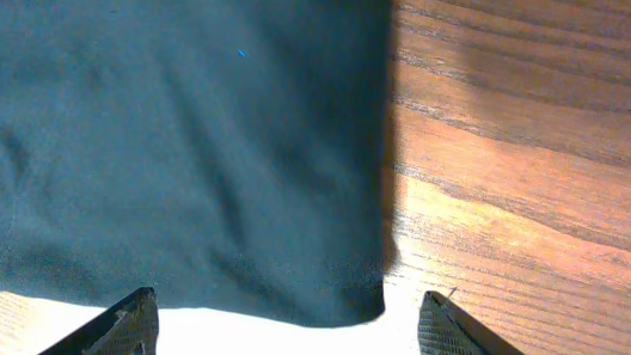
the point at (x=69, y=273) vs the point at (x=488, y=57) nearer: point at (x=488, y=57)
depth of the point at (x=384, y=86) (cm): 15.4
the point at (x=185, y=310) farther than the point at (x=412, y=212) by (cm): 3.2
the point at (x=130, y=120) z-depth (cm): 16.7
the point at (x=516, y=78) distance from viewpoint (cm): 14.6
